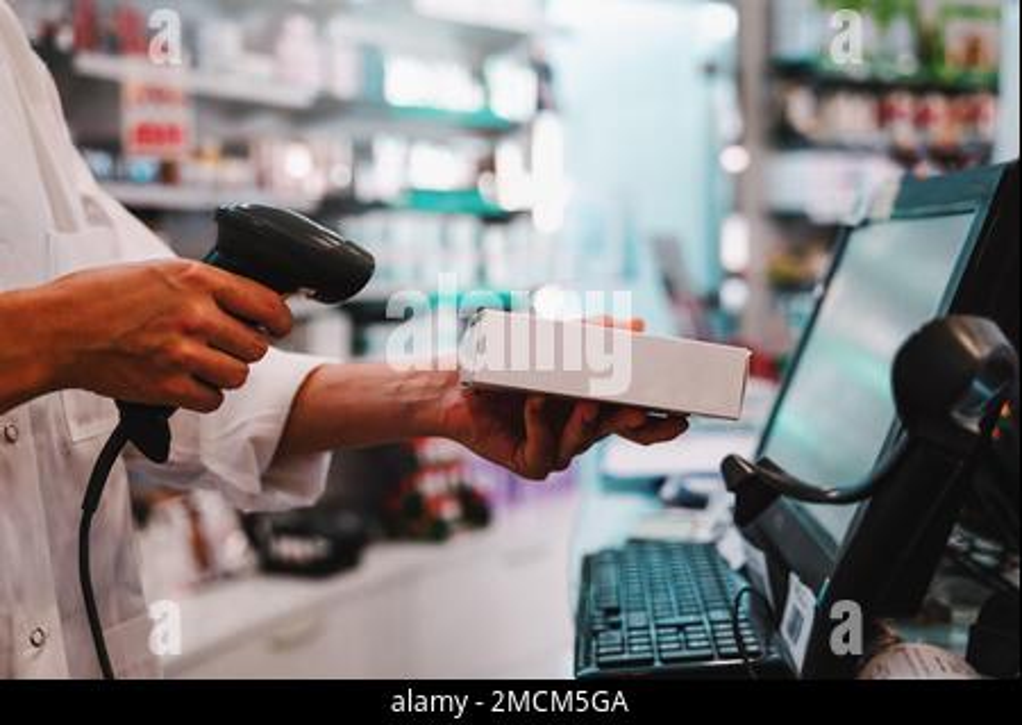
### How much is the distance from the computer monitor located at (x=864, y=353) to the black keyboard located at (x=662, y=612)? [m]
It's about 0.27 meters.

